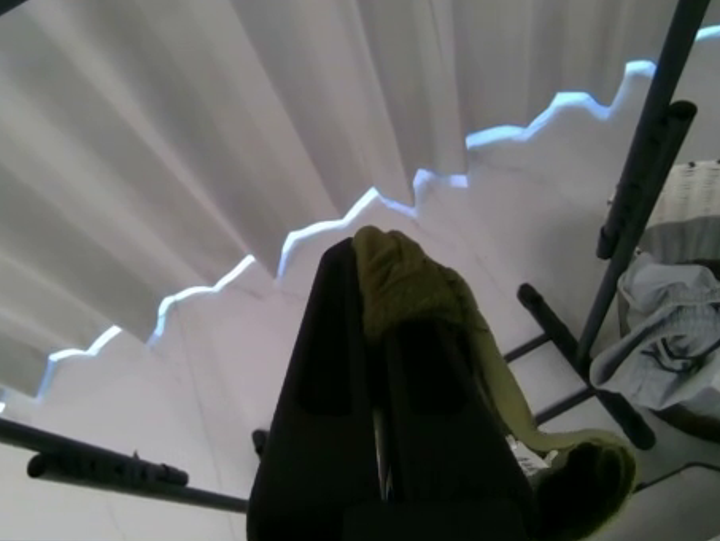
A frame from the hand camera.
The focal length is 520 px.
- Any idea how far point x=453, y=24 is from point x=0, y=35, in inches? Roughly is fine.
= 33
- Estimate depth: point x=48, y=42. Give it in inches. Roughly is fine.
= 31
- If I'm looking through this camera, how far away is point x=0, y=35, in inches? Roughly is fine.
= 30
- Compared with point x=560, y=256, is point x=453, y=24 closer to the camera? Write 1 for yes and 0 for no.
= 1
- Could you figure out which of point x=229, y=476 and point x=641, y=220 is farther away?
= point x=229, y=476
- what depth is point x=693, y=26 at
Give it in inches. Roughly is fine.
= 17
